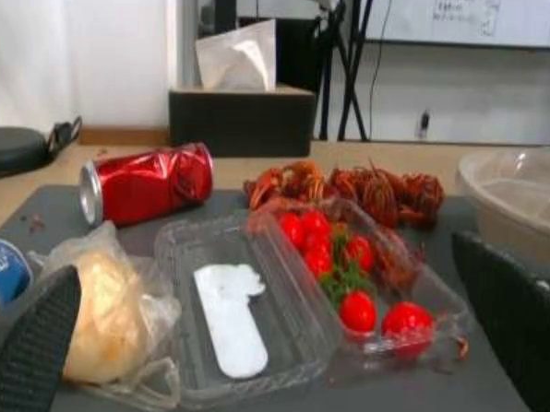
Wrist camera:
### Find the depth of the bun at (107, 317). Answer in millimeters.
About 266 millimeters from the camera.

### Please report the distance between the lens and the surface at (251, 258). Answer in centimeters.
Depth: 41.5 centimeters.

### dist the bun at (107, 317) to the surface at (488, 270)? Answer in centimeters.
Estimated: 22.2 centimeters.

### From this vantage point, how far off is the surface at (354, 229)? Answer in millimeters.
Maybe 471 millimeters.

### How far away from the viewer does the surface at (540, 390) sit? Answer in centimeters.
Somewhere near 9.4 centimeters.

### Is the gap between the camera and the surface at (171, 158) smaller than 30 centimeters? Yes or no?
no

